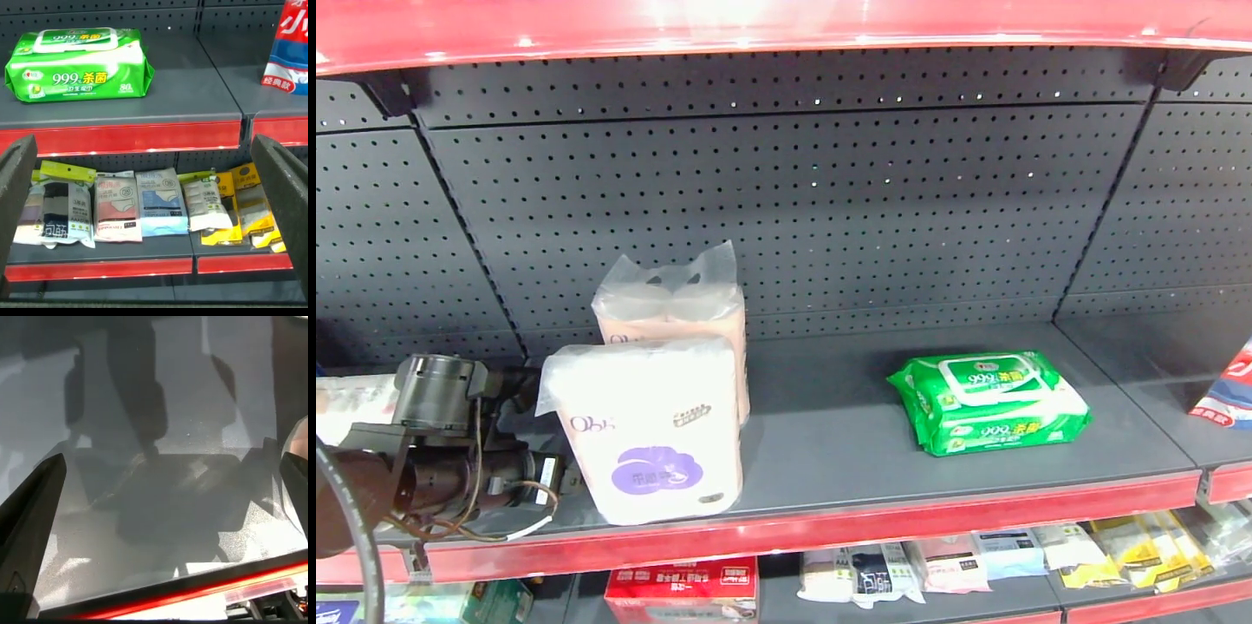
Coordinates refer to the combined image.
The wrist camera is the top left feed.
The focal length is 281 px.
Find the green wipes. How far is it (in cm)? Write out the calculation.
Location: (76, 66)
Endpoints: (4, 67), (148, 61)
Apparent size = √((148 - 4)² + (67 - 61)²) = 144 px
Real size ≈ 18.9 cm
Depth = focal length × real size / apparent size = 281 × 18.9 / 144 = 36.9 cm
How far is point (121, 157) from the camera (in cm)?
80.5
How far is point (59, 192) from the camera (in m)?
0.758
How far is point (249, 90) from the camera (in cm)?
42.0
